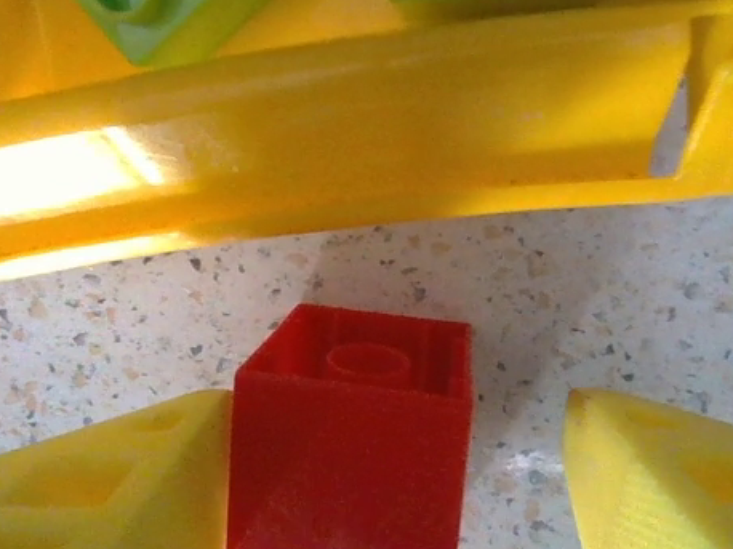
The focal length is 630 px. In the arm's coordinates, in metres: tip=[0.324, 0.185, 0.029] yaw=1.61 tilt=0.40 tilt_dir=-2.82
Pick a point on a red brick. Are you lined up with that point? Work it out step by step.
Red brick: pixel (349, 455)
Spot straight below the gripper: (400, 421)
Gap right in the image ≈ -0.005 m
Gap up in the image ≈ 0.002 m
Image right, in the arm's axes = (cos(yaw), sin(yaw)) = (cos(1.61), sin(1.61)) = (-0.039, 0.999)
Image up, in the arm's axes = (-sin(yaw), cos(yaw)) = (-0.999, -0.039)
Move = gap right × image right + gap up × image up = -0.005 × (-0.039, 0.999) + 0.002 × (-0.999, -0.039) = (-0.002, -0.005) m
Target = tip + move = (0.324, 0.185) + (-0.002, -0.005) = (0.322, 0.180) m
Length of the move = √((-0.002)² + (-0.005)²) = 0.005 m
Lined up (within 0.02 m)? 0.005 < 0.02, so yes
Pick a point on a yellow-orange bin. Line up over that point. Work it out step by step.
Yellow-orange bin: pixel (357, 119)
Spot straight below the gripper: (400, 421)
Gap right in the image ≈ -0.002 m
Gap up in the image ≈ 0.044 m
Image right, in the arm's axes = (cos(yaw), sin(yaw)) = (cos(1.61), sin(1.61)) = (-0.039, 0.999)
Image up, in the arm's axes = (-sin(yaw), cos(yaw)) = (-0.999, -0.039)
Move = gap right × image right + gap up × image up = -0.002 × (-0.039, 0.999) + 0.044 × (-0.999, -0.039) = (-0.044, -0.004) m
Target = tip + move = (0.324, 0.185) + (-0.044, -0.004) = (0.280, 0.181) m
Length of the move = √((-0.044)² + (-0.004)²) = 0.044 m
Already lined up (within 0.02 m)? 0.044 ≥ 0.02, so no
